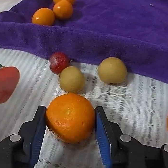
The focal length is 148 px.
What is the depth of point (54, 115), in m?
0.10
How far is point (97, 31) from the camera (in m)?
0.19
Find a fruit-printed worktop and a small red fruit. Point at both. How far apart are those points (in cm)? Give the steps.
Fruit-printed worktop: pixel (163, 127), depth ≈ 10.8 cm
Small red fruit: pixel (58, 61), depth ≈ 14.9 cm
Difference across the image ≈ 11.4 cm
Depth difference = 14.9 − 10.8 = 4.1 cm
Distance = √(difference across the image² + depth difference²) = √(11.4² + 4.1²) = 12.1 cm
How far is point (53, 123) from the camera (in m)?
0.10
